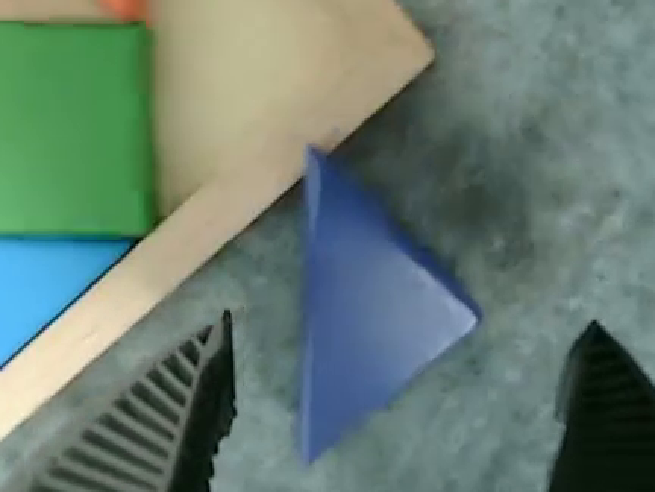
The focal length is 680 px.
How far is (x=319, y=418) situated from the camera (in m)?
0.131

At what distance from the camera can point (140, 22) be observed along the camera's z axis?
115mm

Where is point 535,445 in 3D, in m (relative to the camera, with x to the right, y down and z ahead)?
(0.044, 0.042, 0.144)

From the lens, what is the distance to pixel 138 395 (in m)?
0.102

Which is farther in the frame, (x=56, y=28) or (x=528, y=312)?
(x=528, y=312)

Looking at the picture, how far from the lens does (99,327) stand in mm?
134

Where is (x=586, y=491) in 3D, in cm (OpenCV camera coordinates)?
(3.2, 3.0, 8.6)

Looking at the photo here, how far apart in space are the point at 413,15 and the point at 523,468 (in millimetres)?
95

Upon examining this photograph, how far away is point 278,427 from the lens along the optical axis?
0.474ft

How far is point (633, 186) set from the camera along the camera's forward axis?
126 mm

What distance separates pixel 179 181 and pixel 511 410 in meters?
0.081

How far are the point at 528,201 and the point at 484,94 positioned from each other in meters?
0.022

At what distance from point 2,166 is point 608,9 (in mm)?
108

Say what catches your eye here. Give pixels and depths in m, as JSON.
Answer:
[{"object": "dark blue triangle", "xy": [369, 301], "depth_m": 0.123}, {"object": "light blue triangle", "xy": [18, 301], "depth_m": 0.132}, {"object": "green square", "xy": [41, 126], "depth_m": 0.119}]

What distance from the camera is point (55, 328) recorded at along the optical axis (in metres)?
0.134

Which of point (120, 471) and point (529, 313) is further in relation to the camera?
point (529, 313)

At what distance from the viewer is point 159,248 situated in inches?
5.07

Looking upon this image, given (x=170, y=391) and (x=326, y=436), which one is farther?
(x=326, y=436)
